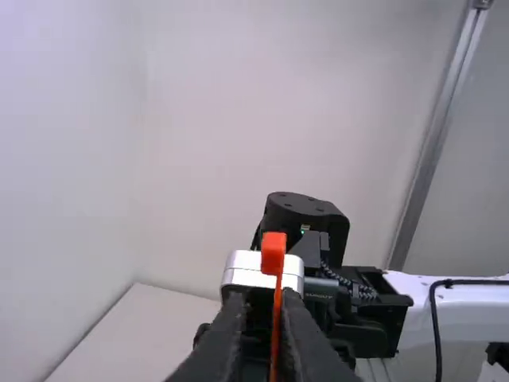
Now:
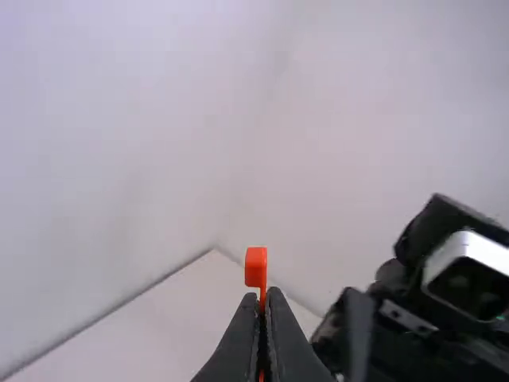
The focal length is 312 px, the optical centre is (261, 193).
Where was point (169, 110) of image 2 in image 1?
[3, 170]
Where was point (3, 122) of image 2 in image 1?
out of view
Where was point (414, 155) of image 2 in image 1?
[286, 136]
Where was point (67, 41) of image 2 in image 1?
out of view
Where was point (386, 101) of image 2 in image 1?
[245, 94]
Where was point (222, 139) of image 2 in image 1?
[92, 178]
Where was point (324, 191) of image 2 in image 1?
[219, 193]
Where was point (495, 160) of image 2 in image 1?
[350, 122]
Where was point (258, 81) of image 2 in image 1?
[113, 107]
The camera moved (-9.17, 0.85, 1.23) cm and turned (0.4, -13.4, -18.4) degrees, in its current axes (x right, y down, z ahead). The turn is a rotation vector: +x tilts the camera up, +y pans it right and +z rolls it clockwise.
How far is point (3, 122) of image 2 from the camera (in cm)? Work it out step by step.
Same point in image 1: out of view, so can't triangulate
Estimated depth: about 33.9 cm
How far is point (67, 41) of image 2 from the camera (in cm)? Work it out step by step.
Same point in image 1: out of view, so can't triangulate
Estimated depth: about 35.8 cm
